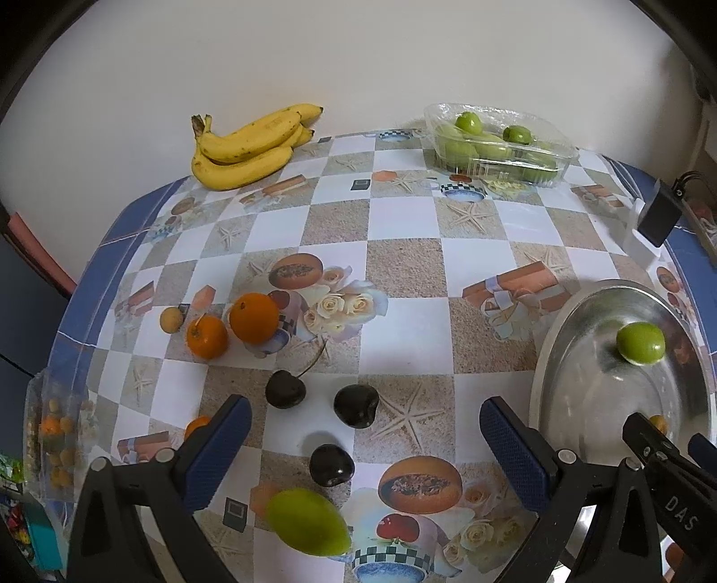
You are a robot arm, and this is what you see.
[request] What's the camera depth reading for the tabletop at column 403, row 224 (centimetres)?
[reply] 25.0
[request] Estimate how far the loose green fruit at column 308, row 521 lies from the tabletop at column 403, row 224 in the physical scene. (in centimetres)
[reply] 24.8
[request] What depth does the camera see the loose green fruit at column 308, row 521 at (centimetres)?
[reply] 11.9
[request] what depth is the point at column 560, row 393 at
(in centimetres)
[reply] 15.4
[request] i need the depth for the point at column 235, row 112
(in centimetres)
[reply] 33.2
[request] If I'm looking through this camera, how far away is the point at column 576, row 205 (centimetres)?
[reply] 24.1
